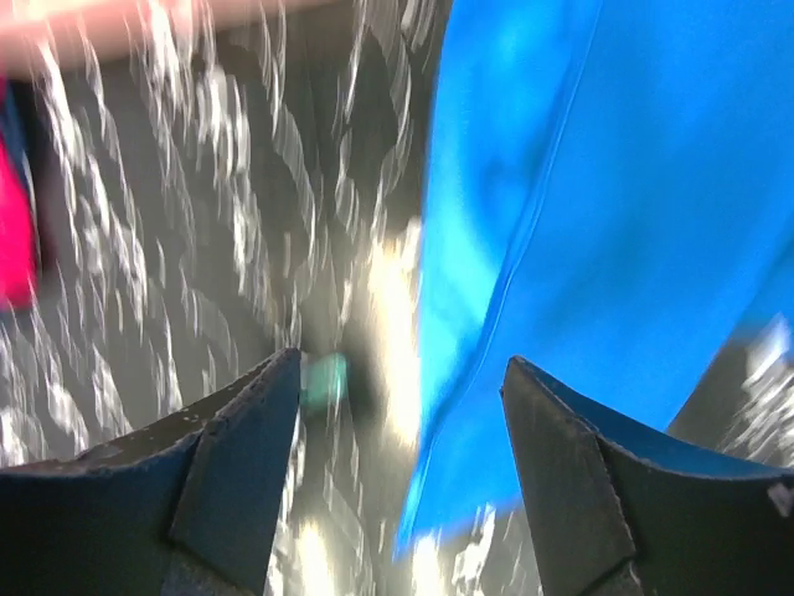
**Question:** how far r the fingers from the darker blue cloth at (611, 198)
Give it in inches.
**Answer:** ~6.3in.

